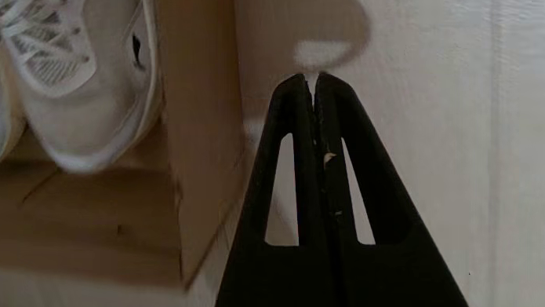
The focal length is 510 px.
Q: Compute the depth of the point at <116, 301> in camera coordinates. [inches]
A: The point at <116, 301> is at a depth of 21.7 inches.
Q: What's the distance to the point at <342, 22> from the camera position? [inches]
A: Seen from the camera, the point at <342, 22> lies at a depth of 14.1 inches.
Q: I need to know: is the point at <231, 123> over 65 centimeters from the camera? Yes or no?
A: No.
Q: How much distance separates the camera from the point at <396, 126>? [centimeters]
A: The camera sees the point at <396, 126> at a depth of 38.9 centimeters.
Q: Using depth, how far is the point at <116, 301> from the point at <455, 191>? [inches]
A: The vector from the point at <116, 301> to the point at <455, 191> has a length of 14.4 inches.
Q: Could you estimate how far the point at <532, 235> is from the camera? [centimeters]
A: The point at <532, 235> has a depth from the camera of 40.9 centimeters.
